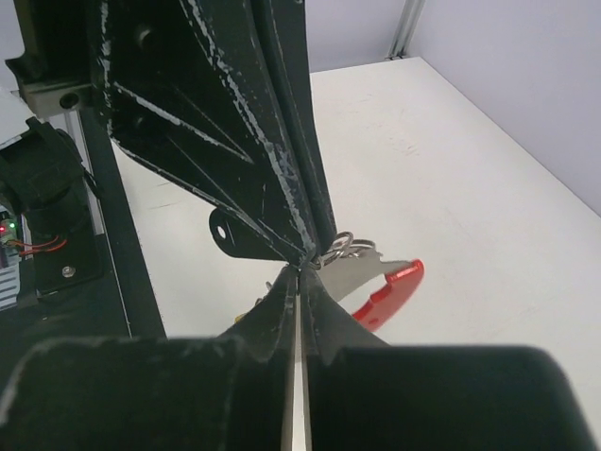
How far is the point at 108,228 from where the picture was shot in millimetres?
485

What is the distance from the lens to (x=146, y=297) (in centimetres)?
43.2

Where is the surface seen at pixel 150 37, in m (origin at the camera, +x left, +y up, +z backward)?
(0.043, 0.054, -0.106)

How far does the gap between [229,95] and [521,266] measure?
55.9 centimetres

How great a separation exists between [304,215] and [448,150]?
0.640m

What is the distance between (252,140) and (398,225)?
471mm

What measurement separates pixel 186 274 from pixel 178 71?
375 mm

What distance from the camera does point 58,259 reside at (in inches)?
17.19

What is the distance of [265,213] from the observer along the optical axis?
0.122 metres

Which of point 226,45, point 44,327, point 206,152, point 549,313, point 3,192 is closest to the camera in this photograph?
point 226,45

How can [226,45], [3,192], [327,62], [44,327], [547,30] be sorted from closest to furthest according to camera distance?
[226,45]
[3,192]
[44,327]
[547,30]
[327,62]

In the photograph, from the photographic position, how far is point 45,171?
371 mm

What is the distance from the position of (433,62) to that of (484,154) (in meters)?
0.301

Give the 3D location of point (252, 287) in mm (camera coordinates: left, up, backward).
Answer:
(59, -77, -456)

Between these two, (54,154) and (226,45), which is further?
(54,154)

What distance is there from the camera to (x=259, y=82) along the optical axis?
0.096 m

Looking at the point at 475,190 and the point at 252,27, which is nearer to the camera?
the point at 252,27

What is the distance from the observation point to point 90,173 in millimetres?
526

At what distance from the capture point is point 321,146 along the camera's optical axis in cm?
63.9

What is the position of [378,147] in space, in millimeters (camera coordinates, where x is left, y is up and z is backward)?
(-139, 139, -657)

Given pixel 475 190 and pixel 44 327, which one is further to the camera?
pixel 475 190

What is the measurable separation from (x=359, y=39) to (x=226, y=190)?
2.855 feet

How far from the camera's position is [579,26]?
579mm
